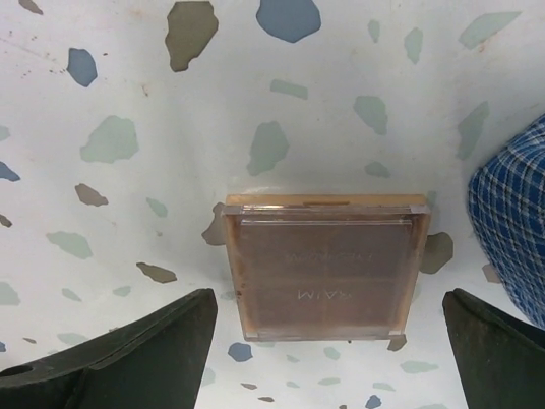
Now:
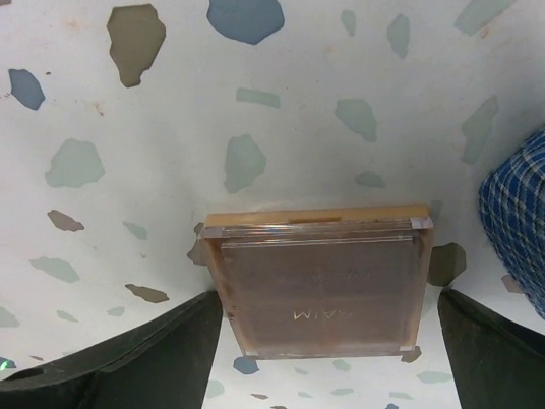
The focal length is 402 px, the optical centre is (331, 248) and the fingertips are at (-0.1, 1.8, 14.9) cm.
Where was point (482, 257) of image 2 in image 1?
[467, 248]
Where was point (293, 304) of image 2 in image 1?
[298, 283]
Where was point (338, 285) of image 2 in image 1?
[341, 265]
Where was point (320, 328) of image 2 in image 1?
[321, 308]
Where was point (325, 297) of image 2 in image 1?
[328, 277]
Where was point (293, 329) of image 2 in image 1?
[295, 309]
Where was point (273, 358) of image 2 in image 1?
[271, 340]
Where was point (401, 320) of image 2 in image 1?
[393, 304]
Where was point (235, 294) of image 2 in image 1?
[246, 271]
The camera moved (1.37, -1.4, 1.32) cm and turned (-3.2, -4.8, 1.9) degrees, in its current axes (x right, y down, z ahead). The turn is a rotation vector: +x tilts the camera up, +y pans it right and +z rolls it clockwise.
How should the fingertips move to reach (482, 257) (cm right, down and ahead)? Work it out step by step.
In image 1: (467, 248)
Lens distortion: small
With the camera's turn undone = (467, 248) rotated by (3.2, 4.8, -1.9) degrees = (506, 220)
Parallax in y = 220 - 257 = -37 px
Pixels from centre = 220 - 248 = -28 px
Depth = (focal length × move down - pixels from centre × move ahead) / parallax = (402 × (-1.4) - (-28) × 1.32) / (-37) = (-562.8 - (-36.96)) / (-37) = -525.84 / (-37) = 14.2 cm
Right of the camera = (x - centre x) × depth / focal length = (482 - 331) × 14.2 / 402 = 5.3 cm
Down from the camera = (y - centre y) × depth / focal length = (257 - 248) × 14.2 / 402 = 0.3 cm
From the fingertips = (right, down, depth) - fingertips = (5.3, 0.3, 14.2) - (-0.1, 1.8, 14.9) = (5.4, -1.5, -0.7) cm
Would closing now pinch that exact spot? no
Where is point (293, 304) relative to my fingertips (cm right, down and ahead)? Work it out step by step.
In image 1: (298, 283)
Lens distortion: small
With the camera's turn undone = (298, 283) rotated by (3.2, 4.8, -1.9) degrees = (333, 261)
Parallax in y = 261 - 304 = -43 px
Pixels from centre = 261 - 248 = 13 px
Depth = (focal length × move down - pixels from centre × move ahead) / parallax = (402 × (-1.4) - 13 × 1.32) / (-43) = (-562.8 - 17.16) / (-43) = -579.96 / (-43) = 13.5 cm
Right of the camera = (x - centre x) × depth / focal length = (293 - 331) × 13.5 / 402 = -1.3 cm
Down from the camera = (y - centre y) × depth / focal length = (304 - 248) × 13.5 / 402 = 1.9 cm
From the fingertips = (right, down, depth) - fingertips = (-1.3, 1.9, 13.5) - (-0.1, 1.8, 14.9) = (-1.2, 0.1, -1.4) cm
Would closing now pinch that exact spot? maybe
